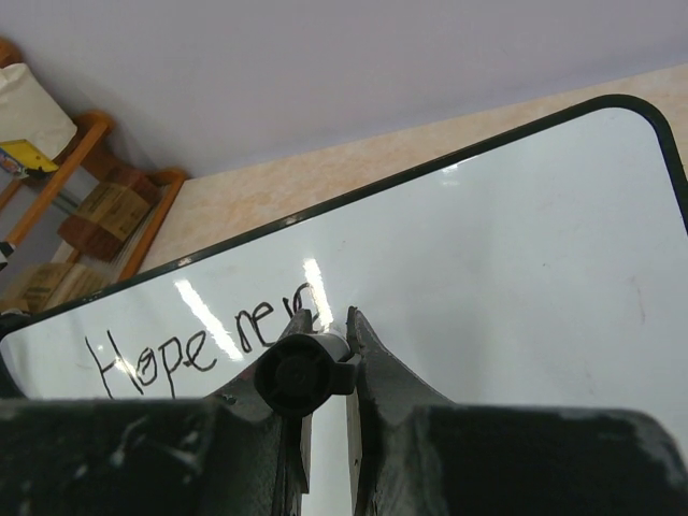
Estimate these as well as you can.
Operator: Could you estimate how far the point at 261,249 is from the camera?
Options: 0.15 m | 0.09 m | 0.40 m | 0.25 m
Robot: 0.25 m
Operator: The point at 390,168 and the point at 232,370: which of them is farther from the lens?
Options: the point at 390,168 | the point at 232,370
Robot: the point at 390,168
Operator: Let me know whether the point at 117,474 is farther from the camera than 0.015 m.
Options: Yes | No
Robot: Yes
Operator: how far is the point at 232,370 from the point at 117,474 in real life
Options: 0.11 m | 0.22 m
Robot: 0.22 m
Operator: Depth to the point at 423,442, please.
Options: 0.17 m | 0.04 m | 0.08 m
Robot: 0.04 m
